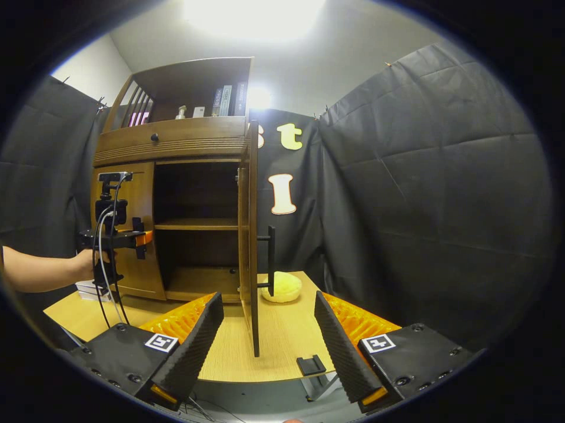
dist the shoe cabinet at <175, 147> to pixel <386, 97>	95.9 cm
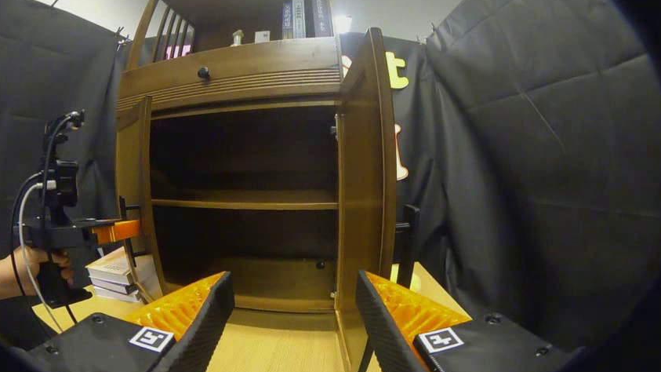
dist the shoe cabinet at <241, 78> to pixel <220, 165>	46.0 cm
